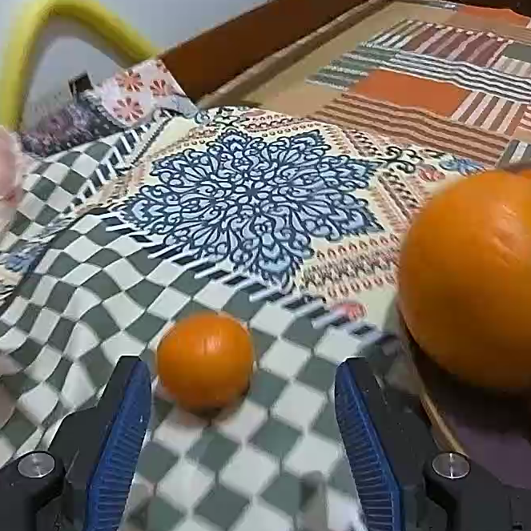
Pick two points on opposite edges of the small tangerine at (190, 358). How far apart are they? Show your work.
Physical size: about 3.3 cm
Edge pixels: (156, 347), (252, 378)
Size in the image = sqrt((252 - 156)^2 + (378 - 347)^2) = 101 px
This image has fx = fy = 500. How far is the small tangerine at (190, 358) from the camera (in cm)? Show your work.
Depth = focal length * physical size / size in the image = 500 * 3.3 / 101 = 16.3 cm
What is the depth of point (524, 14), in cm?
201.2
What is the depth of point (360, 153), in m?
0.28
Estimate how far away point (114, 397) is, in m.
0.10
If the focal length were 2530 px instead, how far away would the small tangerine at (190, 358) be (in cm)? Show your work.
Depth = focal length * physical size / size in the image = 2530 * 3.3 / 101 = 82.7 cm
